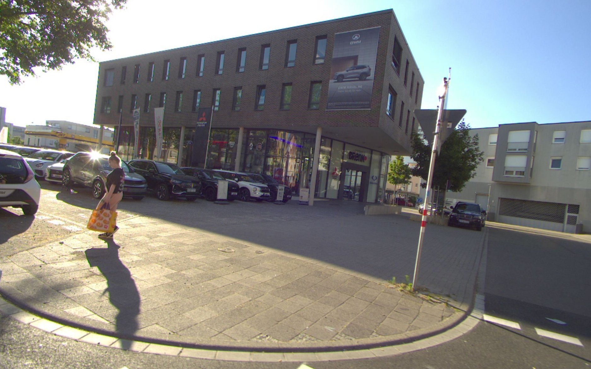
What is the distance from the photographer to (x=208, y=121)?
22.5 meters

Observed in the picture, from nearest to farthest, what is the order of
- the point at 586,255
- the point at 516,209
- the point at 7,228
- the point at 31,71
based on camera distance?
the point at 7,228 → the point at 586,255 → the point at 31,71 → the point at 516,209

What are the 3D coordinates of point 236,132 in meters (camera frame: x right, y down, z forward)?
(-6.01, -5.06, 31.63)

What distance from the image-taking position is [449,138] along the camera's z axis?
209 inches

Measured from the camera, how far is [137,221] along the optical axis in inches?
335

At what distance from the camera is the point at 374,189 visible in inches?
1231

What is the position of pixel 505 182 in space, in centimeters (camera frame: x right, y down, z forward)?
(2680, -21, 4004)

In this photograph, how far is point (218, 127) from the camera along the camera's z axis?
27954mm

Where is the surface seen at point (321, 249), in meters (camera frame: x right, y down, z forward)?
(0.65, 1.55, 7.72)

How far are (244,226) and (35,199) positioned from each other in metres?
5.14

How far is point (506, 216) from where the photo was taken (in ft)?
131

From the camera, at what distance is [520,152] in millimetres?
37953

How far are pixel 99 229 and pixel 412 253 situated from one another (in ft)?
25.4

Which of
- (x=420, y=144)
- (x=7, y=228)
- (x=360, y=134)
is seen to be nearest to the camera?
(x=7, y=228)

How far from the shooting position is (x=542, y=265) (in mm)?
9498

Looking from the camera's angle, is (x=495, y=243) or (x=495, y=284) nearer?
(x=495, y=284)

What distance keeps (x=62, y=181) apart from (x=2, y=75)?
9.58m

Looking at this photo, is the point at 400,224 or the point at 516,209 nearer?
the point at 400,224

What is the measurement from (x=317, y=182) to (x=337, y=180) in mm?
1999

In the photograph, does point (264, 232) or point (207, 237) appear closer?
point (207, 237)

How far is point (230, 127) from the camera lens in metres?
27.0

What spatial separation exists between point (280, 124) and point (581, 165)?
34.4m

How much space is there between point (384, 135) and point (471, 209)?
785 centimetres
